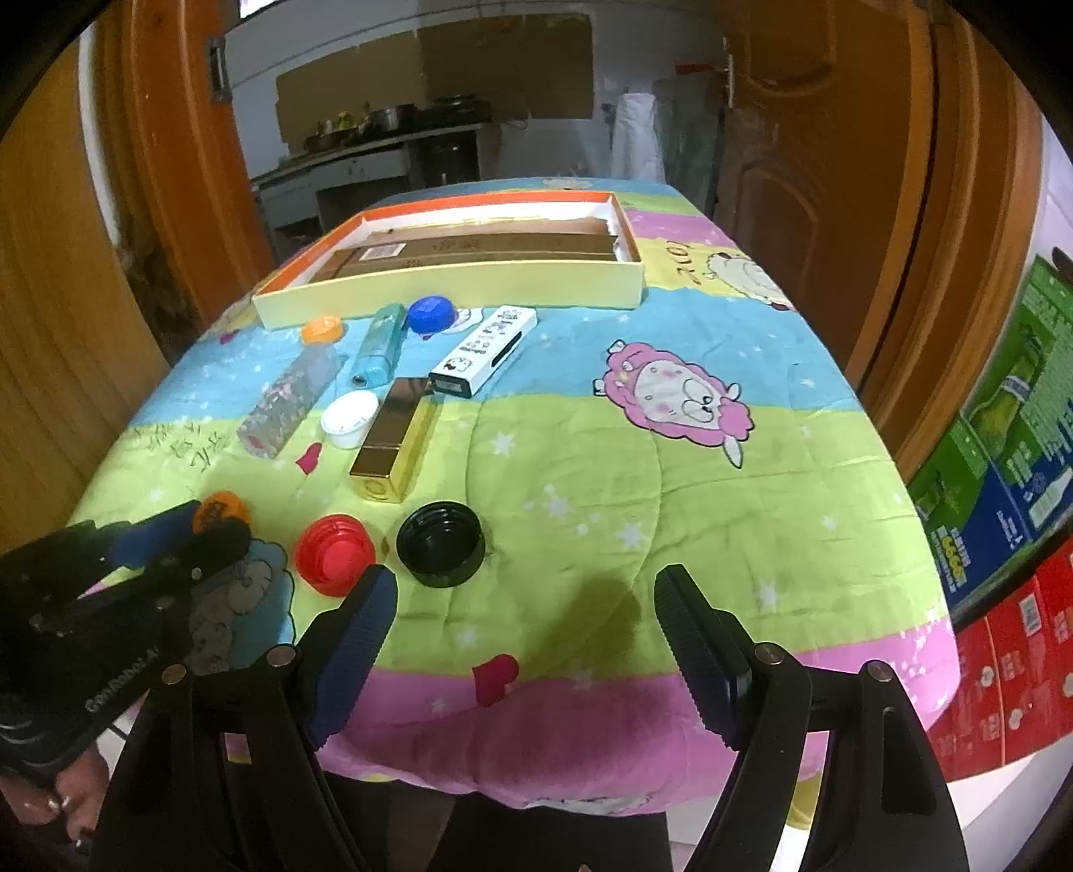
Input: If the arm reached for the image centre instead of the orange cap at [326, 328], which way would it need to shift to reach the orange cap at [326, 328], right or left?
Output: left
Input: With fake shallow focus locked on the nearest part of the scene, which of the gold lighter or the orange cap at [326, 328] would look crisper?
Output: the gold lighter
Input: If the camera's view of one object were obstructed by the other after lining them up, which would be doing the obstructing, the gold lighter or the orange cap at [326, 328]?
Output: the gold lighter
